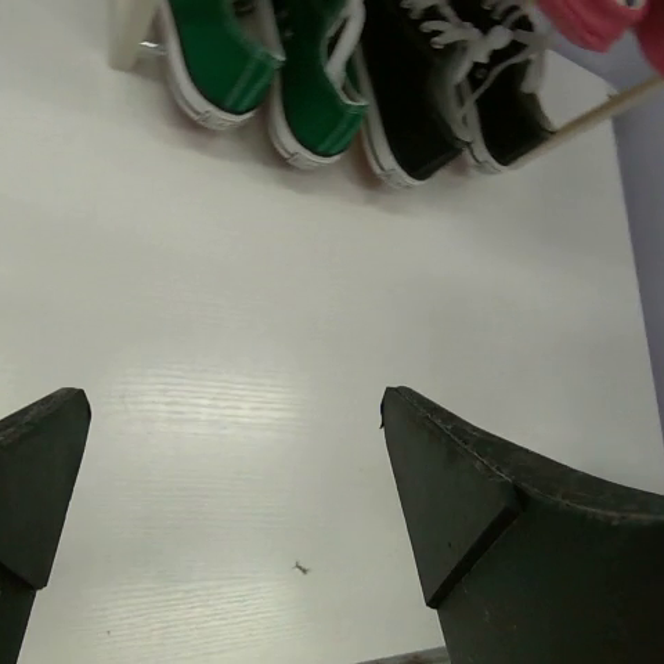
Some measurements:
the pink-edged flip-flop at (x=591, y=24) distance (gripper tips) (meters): 0.327
